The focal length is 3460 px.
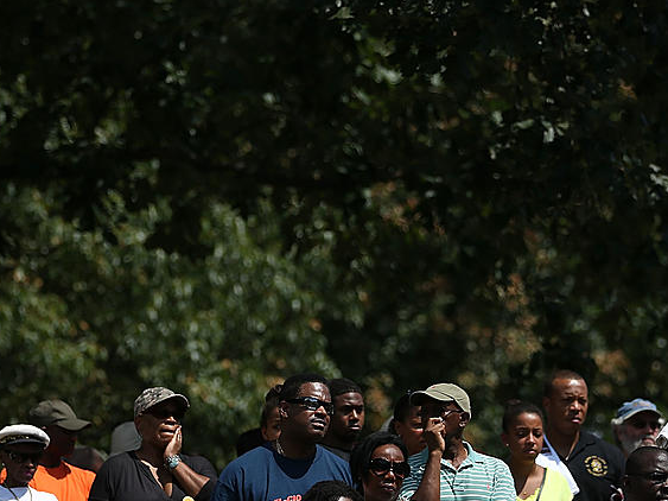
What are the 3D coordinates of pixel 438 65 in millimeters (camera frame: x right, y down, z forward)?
(666, -1177, 22073)

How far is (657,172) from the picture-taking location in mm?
23117

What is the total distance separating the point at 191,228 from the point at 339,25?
627 centimetres

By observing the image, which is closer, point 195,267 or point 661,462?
point 661,462

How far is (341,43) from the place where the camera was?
2712 cm

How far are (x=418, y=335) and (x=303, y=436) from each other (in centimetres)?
4246

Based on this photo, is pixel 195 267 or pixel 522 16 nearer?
pixel 522 16

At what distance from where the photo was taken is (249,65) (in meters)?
27.6

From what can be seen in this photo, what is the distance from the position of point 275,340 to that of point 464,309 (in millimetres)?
3739

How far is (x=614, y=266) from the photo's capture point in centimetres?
2598

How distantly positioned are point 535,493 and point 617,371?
37.5 m

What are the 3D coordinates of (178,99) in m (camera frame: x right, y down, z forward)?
(-1.25, -1.22, 27.86)

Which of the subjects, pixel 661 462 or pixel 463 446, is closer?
pixel 661 462

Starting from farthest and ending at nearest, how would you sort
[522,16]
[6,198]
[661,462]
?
1. [6,198]
2. [522,16]
3. [661,462]

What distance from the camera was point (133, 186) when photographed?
28428 mm

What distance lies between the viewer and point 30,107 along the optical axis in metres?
28.6

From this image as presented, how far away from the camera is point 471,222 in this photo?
87.7 ft

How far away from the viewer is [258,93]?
90.9ft

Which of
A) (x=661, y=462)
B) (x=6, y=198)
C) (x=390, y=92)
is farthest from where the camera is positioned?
(x=6, y=198)

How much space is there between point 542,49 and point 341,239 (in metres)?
8.46

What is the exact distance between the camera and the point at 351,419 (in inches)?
693

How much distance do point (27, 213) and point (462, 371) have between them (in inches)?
546

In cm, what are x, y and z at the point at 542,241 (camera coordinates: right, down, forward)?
(208, -9, 3450)
